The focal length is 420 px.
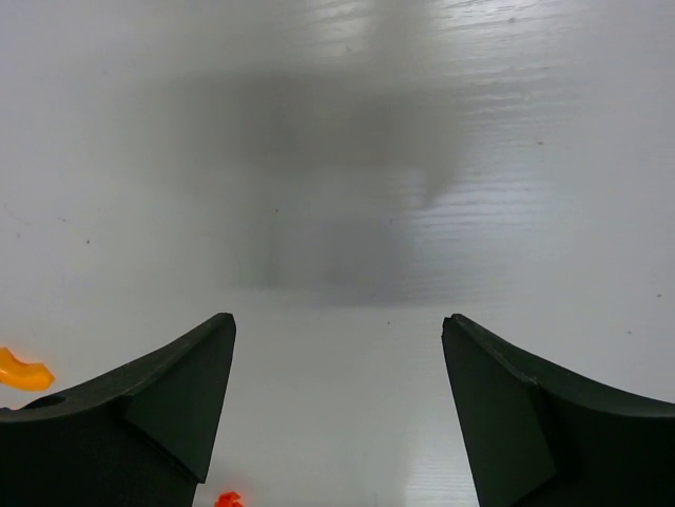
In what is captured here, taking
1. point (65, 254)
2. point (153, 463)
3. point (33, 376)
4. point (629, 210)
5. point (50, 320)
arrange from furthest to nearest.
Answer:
point (33, 376), point (50, 320), point (65, 254), point (629, 210), point (153, 463)

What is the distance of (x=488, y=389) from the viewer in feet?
0.338

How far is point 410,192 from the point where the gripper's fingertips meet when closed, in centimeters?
6.6

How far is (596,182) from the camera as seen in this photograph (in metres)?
0.168

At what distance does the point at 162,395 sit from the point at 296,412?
0.194 m

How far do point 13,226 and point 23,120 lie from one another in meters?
0.061

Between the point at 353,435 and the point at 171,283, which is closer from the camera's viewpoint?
the point at 171,283

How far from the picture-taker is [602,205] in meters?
0.173

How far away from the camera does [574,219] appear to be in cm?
17.8

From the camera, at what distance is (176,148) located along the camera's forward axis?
0.177m

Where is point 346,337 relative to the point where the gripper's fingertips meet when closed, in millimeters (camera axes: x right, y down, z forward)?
(4, 22, 79)

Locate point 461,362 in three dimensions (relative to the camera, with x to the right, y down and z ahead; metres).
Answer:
(0.035, 0.032, 0.126)

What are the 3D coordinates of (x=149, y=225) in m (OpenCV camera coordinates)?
(-0.095, -0.016, 0.200)

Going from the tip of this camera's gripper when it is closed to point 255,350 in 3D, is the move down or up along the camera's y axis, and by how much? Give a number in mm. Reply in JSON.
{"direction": "down", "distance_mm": 31}

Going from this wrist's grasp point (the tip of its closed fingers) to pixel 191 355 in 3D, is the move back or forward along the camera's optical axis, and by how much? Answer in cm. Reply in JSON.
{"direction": "back", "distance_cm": 4.4}

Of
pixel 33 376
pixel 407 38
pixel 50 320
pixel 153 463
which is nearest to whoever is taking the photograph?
pixel 153 463

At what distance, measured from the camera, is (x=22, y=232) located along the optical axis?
8.25 inches

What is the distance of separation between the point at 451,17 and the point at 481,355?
11.3 cm

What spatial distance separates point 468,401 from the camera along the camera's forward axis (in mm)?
119

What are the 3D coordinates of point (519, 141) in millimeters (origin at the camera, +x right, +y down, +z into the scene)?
(69, -46, 162)

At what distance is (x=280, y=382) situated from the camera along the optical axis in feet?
0.835

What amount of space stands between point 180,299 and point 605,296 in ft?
0.709

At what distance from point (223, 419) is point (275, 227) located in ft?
0.523

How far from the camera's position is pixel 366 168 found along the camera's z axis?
17.4cm

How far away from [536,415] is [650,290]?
159 millimetres

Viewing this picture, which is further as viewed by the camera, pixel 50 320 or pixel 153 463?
pixel 50 320

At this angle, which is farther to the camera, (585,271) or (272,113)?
(585,271)
